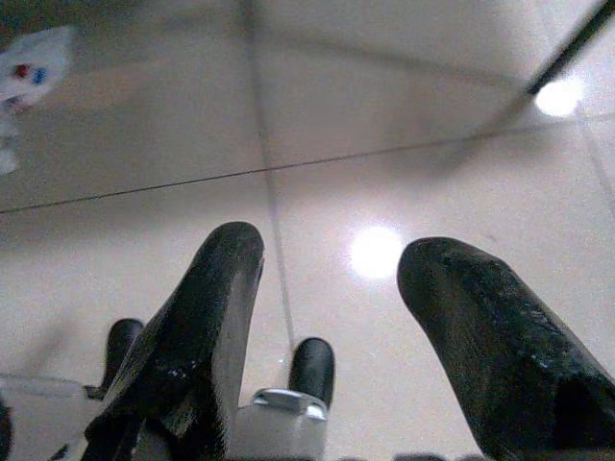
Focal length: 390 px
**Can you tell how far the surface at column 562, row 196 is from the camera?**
0.657 m

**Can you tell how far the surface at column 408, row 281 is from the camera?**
0.100 m

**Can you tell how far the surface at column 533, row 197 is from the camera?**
0.659 m

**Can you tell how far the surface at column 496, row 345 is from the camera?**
0.064 m

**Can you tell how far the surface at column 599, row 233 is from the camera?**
0.634 m

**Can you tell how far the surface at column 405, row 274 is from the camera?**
0.101 m

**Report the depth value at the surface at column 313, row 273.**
0.637 m

